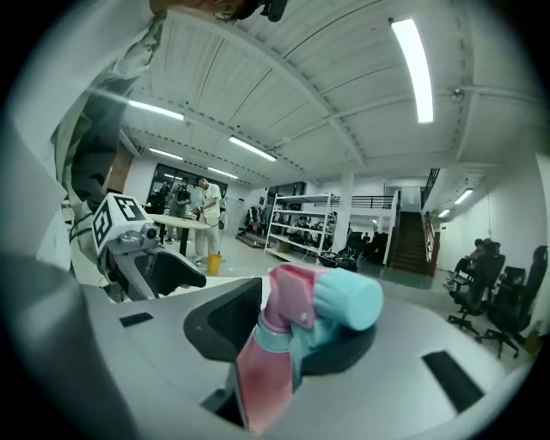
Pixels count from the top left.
**How much farther off is the spot at (x=287, y=167) than the spot at (x=253, y=123)? A rough figure will do. Say it as you would aloud.**
four feet

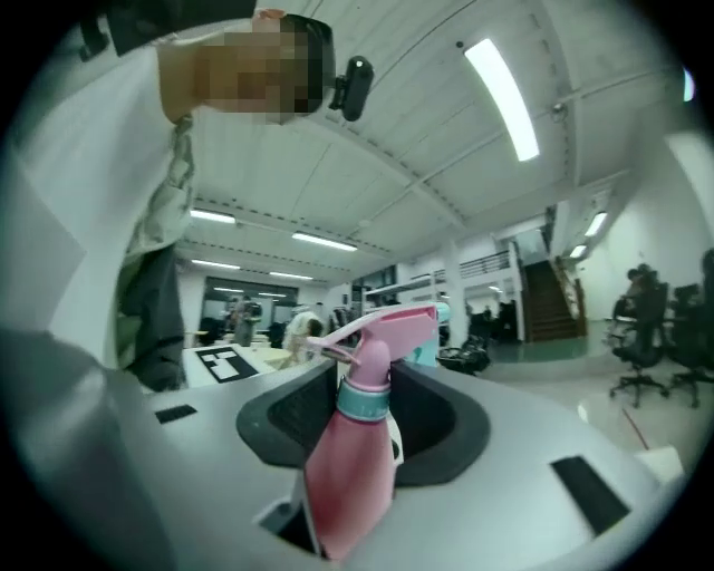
**How much farther off is the spot at (x=505, y=203) than the spot at (x=263, y=161)? A rough figure will do. Say it as you would aloud.**
two feet

